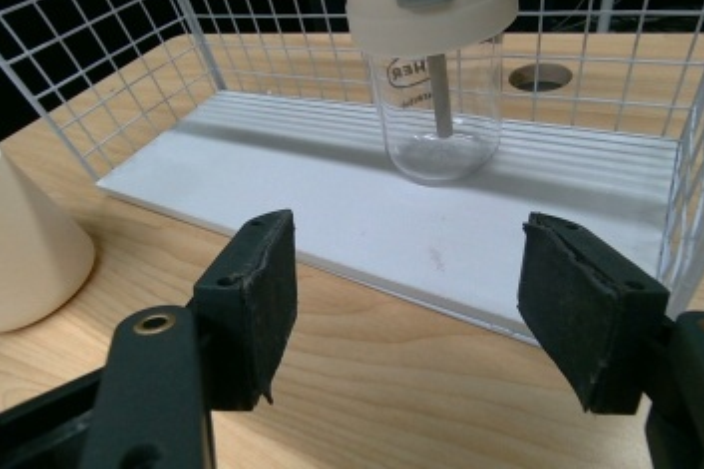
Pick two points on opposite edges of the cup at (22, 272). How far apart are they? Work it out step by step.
Actual size ≈ 9.4 cm
Edge pixels: (22, 174), (22, 326)
Size in the image = 326 − 174 = 152 px
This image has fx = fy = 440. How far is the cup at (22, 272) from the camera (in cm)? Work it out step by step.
Depth = focal length × actual size ÷ size in the image = 440 × 9.4 ÷ 152 = 27.2 cm
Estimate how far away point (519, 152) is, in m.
0.270
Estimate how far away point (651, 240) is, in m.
0.205
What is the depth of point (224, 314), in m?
0.072
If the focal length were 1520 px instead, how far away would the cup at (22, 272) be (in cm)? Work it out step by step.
Depth = focal length × actual size ÷ size in the image = 1520 × 9.4 ÷ 152 = 94.0 cm
